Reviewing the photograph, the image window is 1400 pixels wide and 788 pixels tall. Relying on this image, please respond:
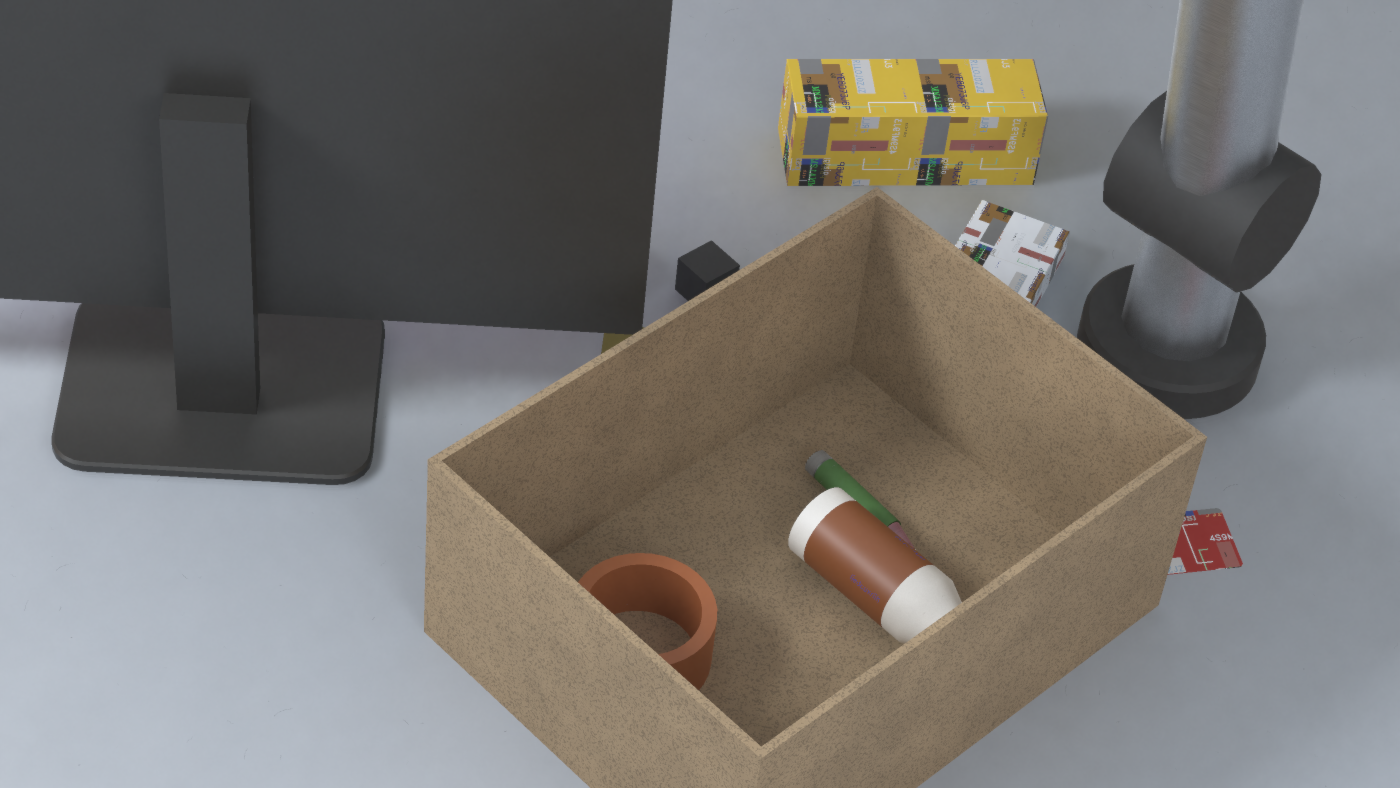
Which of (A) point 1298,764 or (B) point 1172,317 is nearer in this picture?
(A) point 1298,764

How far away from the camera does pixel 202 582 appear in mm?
2090

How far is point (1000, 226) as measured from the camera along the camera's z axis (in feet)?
7.71

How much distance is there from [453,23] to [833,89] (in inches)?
19.07

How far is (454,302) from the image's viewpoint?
214.1cm

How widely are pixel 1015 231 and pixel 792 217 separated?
6.66 inches

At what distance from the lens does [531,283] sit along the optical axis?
2.13m

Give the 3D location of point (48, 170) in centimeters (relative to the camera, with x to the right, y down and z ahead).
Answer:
(-42.6, -14.6, 205.4)

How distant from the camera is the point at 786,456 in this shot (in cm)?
220.6

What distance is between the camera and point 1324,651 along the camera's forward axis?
212.5cm

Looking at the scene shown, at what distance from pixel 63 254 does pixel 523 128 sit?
1.095 ft

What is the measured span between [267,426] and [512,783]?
13.39 inches

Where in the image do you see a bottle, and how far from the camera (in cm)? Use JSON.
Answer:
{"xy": [871, 565], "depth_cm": 207.7}

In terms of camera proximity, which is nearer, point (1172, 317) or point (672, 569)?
point (672, 569)

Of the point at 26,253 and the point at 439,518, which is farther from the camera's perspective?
the point at 26,253

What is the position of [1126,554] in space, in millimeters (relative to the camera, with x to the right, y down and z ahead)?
(277, 104, 2041)

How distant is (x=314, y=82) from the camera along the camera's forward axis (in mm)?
1998

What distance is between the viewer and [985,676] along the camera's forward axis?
199.1 cm

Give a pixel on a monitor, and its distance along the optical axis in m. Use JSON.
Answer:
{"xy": [311, 205], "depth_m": 2.076}
